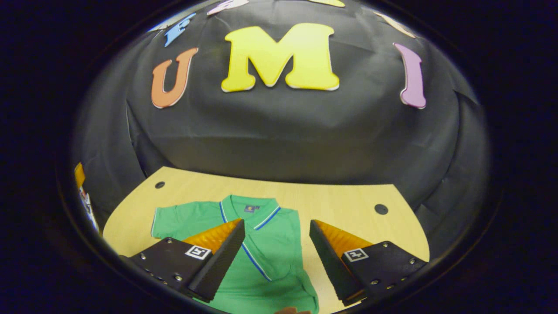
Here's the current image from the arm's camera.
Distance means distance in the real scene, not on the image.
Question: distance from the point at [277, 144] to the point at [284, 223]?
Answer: 26.0 cm

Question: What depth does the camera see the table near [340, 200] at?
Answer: 39.7 cm

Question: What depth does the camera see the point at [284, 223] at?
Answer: 32.5 cm

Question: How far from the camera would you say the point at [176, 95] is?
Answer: 37.0 cm

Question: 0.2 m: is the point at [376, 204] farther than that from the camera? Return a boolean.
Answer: True

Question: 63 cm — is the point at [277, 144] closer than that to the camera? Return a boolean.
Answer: True

